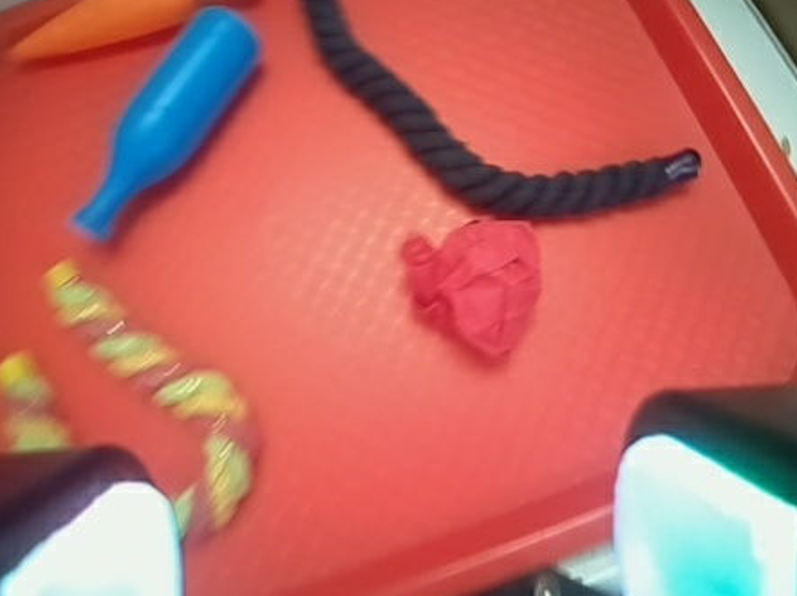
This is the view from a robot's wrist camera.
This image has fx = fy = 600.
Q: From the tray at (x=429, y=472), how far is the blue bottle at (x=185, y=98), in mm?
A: Around 183 mm.
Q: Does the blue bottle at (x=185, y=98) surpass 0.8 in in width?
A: Yes.
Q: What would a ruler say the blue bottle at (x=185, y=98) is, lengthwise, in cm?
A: I make the blue bottle at (x=185, y=98) about 11 cm.
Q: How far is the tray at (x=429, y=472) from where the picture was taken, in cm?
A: The depth is 23 cm.
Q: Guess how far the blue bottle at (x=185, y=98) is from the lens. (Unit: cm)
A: Depth: 25 cm.
